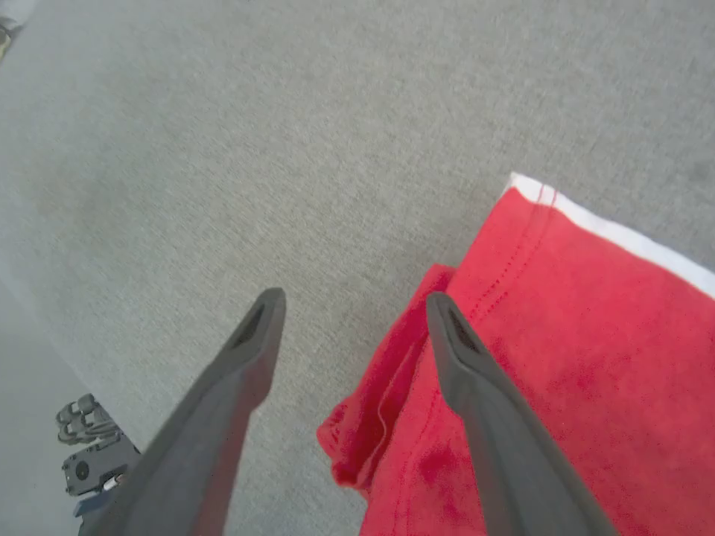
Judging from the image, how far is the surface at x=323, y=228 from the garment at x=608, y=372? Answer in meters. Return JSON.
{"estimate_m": 0.144}
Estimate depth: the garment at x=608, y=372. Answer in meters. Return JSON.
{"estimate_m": 0.157}
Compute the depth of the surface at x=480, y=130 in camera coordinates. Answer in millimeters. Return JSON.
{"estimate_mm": 185}
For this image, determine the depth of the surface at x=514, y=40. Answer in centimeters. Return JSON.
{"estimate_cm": 19.2}
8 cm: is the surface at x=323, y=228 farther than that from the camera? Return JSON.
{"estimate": true}
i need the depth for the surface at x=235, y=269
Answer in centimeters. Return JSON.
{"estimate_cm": 20.7}
